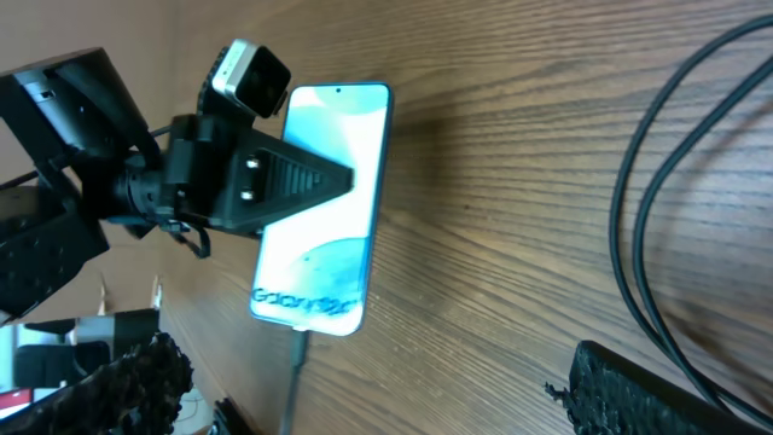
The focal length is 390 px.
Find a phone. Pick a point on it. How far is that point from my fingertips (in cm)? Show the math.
Where the fingertips would meet: pixel (382, 359), depth ≈ 9.5 cm
Phone: pixel (312, 271), depth ≈ 23.8 cm
Ahead = object depth - fingertip depth = 23.8 - 9.5 = 14.3 cm
Right of the fingertips ≈ -4.3 cm
Down from the fingertips ≈ -0.1 cm
Straight-line distance = sqrt(ahead^2 + right^2 + down^2) = sqrt(14.3^2 + (-4.3)^2 + (-0.1)^2) = 14.9 cm
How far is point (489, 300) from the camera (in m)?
0.279
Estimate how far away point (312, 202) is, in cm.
24.0
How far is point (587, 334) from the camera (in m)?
0.232
